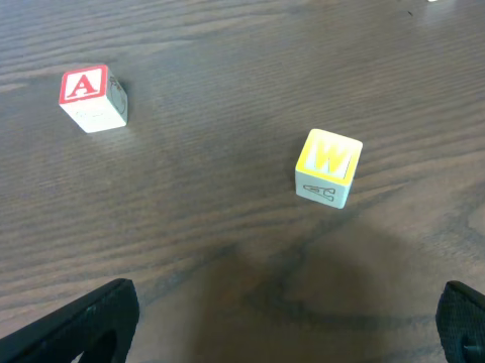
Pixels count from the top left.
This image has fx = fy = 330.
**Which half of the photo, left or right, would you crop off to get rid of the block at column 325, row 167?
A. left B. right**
B

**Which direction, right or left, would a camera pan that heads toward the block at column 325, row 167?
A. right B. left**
A

